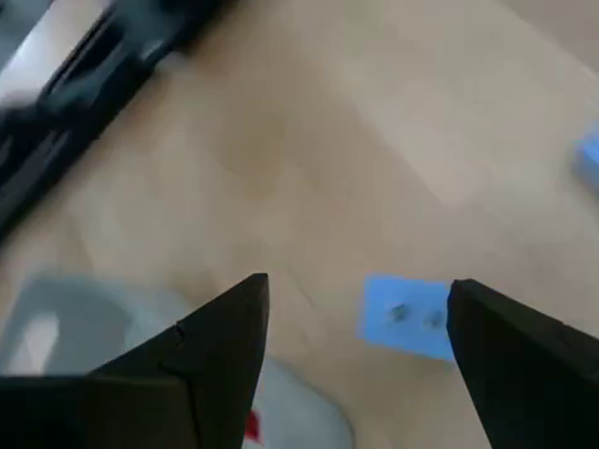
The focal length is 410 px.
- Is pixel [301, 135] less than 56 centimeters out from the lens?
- yes
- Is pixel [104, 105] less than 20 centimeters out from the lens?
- no
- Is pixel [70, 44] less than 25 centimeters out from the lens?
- no
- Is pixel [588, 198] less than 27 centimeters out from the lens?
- yes
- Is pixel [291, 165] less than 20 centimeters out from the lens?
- no
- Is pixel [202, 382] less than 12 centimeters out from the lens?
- yes
